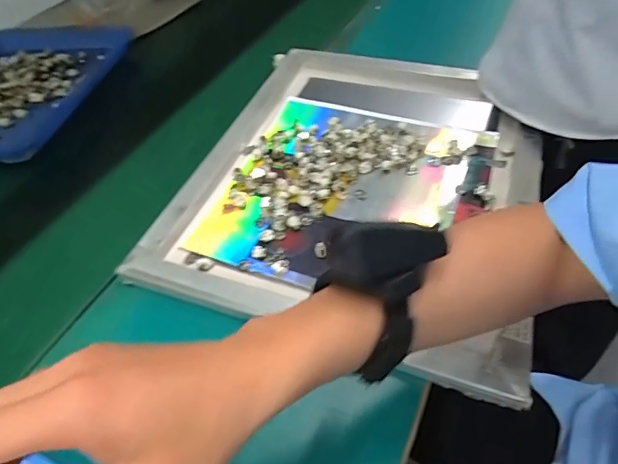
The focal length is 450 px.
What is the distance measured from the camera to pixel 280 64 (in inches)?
30.66

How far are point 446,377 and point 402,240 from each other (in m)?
0.200

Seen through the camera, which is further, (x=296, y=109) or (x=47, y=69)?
(x=47, y=69)

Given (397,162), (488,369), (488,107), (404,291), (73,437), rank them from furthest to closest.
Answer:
(488,107) → (397,162) → (488,369) → (404,291) → (73,437)

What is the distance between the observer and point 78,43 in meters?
0.914

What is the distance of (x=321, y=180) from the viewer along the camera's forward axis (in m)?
0.577

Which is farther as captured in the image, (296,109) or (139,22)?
(139,22)

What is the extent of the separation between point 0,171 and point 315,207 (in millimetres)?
499

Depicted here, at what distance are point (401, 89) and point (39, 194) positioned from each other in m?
0.605

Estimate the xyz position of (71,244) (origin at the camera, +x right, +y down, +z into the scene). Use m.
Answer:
(-0.393, 0.021, 0.736)

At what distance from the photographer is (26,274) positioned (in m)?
0.713

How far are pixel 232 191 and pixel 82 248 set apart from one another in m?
0.337

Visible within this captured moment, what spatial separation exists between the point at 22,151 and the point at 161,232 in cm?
29.3

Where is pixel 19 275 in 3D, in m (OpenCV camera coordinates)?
(-0.461, 0.069, 0.710)

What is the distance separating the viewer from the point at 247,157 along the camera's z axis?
0.638m

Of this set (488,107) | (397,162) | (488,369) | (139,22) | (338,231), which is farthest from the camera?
(139,22)

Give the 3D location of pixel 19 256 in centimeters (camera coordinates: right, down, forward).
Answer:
(-46.1, 3.9, 70.8)

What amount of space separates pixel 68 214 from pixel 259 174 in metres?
0.361

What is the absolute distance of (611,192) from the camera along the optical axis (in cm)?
27.8

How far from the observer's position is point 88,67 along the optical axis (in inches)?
32.32

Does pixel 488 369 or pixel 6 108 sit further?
pixel 6 108

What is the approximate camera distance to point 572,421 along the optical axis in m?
0.498

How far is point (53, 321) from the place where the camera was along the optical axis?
727mm
